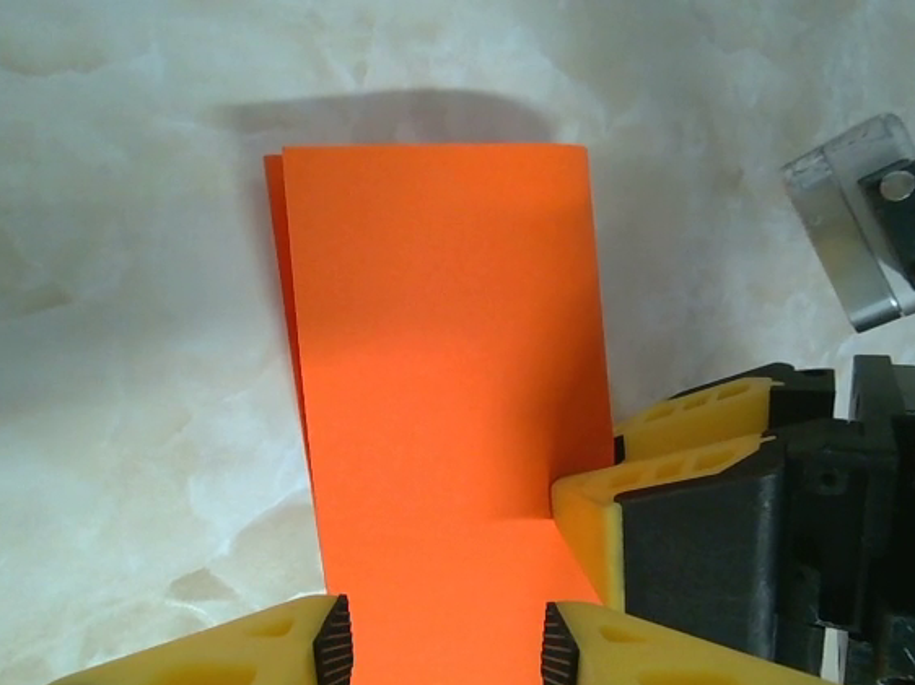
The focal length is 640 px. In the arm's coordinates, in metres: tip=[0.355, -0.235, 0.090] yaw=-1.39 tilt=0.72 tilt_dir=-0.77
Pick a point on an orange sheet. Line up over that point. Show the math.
Orange sheet: at (438, 264)
Going straight down, the gripper lands at: (268, 522)
Offset right in the image ≈ 0.038 m
Offset up in the image ≈ 0.063 m
Image right, in the arm's axes = (cos(yaw), sin(yaw)) = (cos(-1.39), sin(-1.39)) = (0.180, -0.984)
Image up, in the arm's axes = (-sin(yaw), cos(yaw)) = (0.984, 0.180)
Move = offset right * image right + offset up * image up = 0.038 * (0.180, -0.984) + 0.063 * (0.984, 0.180) = (0.069, -0.026) m
New position = tip + move = (0.355, -0.235) + (0.069, -0.026) = (0.424, -0.261) m
Length of the move = sqrt(0.069^2 + (-0.026)^2) = 0.074 m
Already lined up (within 0.02 m)? 0.074 >= 0.02, so no
